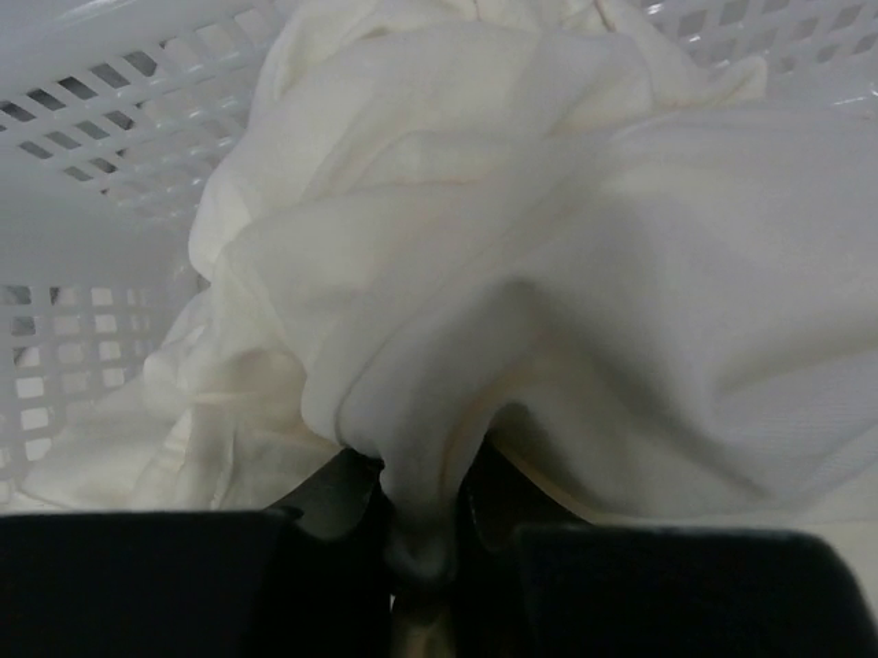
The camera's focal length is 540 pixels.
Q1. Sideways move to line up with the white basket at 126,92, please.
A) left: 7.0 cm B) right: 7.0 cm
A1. A

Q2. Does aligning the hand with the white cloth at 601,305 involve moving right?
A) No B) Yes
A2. B

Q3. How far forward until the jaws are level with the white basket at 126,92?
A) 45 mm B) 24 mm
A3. A

